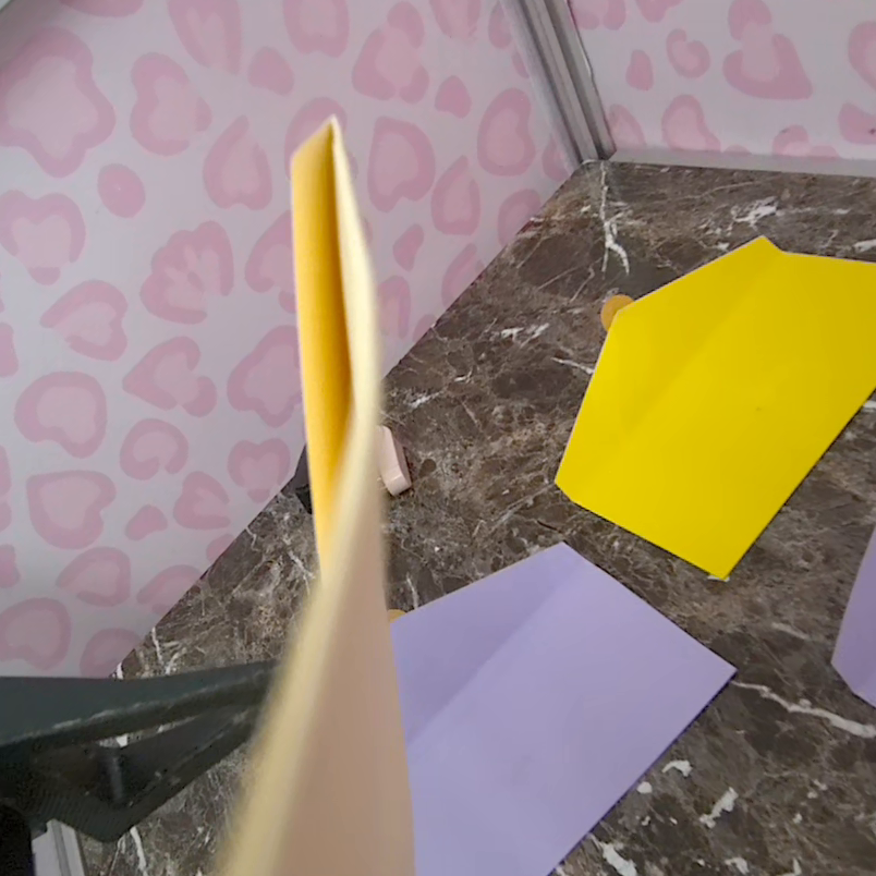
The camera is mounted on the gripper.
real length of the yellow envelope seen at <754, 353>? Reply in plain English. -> Along its longest axis, the yellow envelope seen at <754, 353> measures 214 mm.
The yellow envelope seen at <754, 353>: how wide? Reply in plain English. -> The yellow envelope seen at <754, 353> measures 143 mm across.
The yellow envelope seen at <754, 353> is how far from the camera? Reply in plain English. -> The estimated depth of the yellow envelope seen at <754, 353> from the camera is 458 mm.
